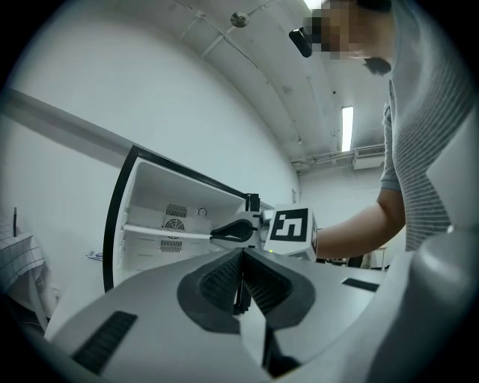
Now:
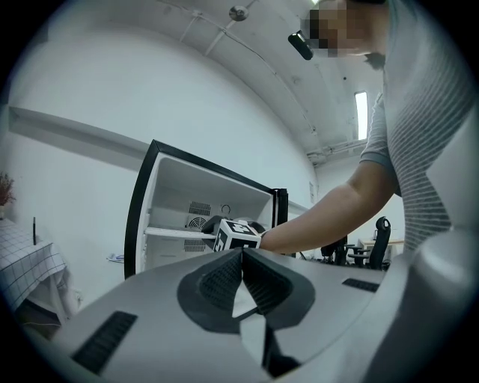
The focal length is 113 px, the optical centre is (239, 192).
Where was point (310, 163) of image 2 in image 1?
[294, 171]
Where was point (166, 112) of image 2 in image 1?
[154, 112]
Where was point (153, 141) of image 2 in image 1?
[133, 146]
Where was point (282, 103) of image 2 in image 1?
[270, 112]
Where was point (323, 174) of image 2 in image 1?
[306, 182]
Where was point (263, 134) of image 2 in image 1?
[248, 140]
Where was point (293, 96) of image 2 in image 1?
[282, 106]
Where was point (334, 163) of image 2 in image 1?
[317, 172]
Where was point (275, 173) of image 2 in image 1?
[257, 180]
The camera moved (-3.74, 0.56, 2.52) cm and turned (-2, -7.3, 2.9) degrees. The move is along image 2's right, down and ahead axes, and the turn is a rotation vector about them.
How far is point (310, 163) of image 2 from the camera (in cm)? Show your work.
In image 1: (294, 171)
Lens distortion: too large to triangulate
Estimated depth ≈ 294.5 cm
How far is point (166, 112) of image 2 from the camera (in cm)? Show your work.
In image 1: (154, 112)
Lens distortion: too large to triangulate
Estimated depth ≈ 64.7 cm
